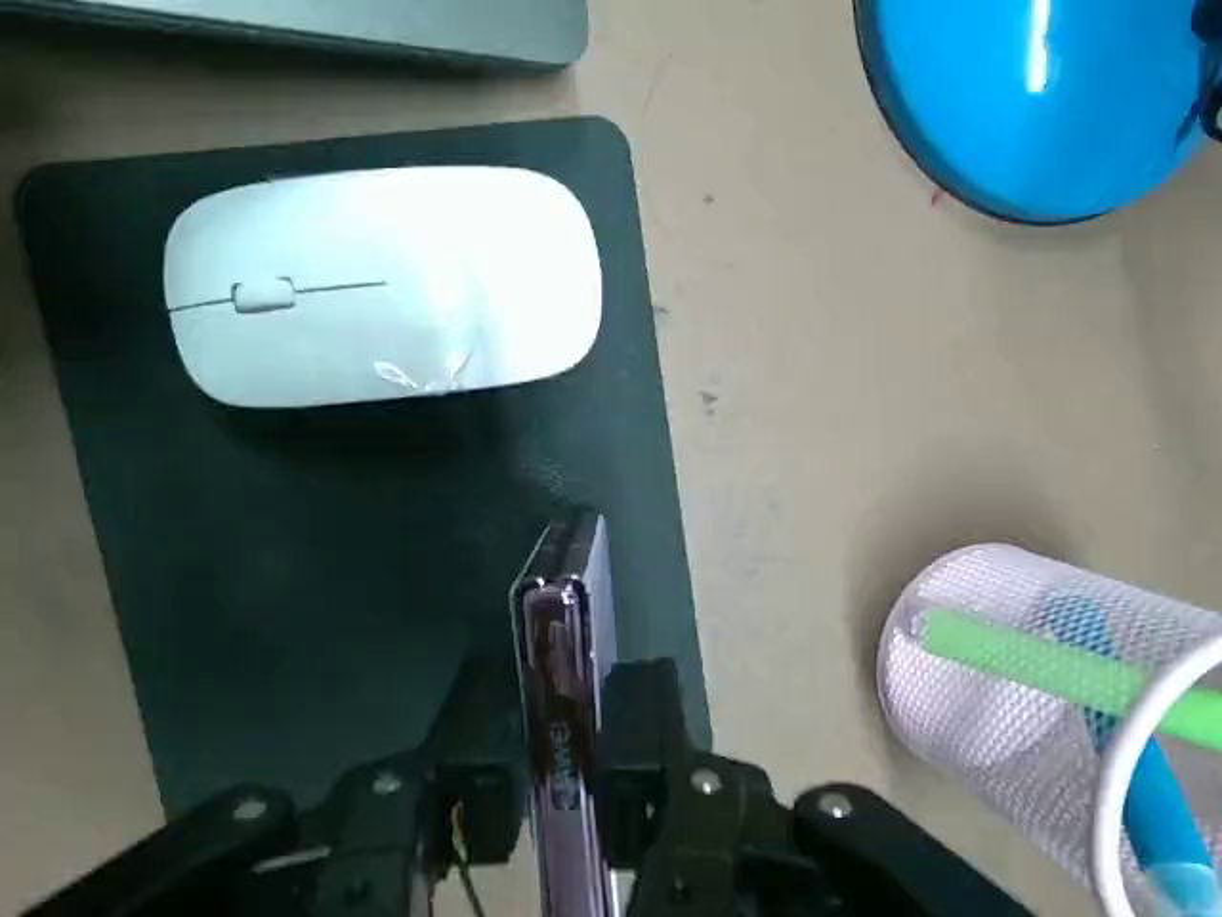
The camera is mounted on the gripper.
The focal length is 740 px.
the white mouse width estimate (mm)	57
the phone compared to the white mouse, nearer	phone
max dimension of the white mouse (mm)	112
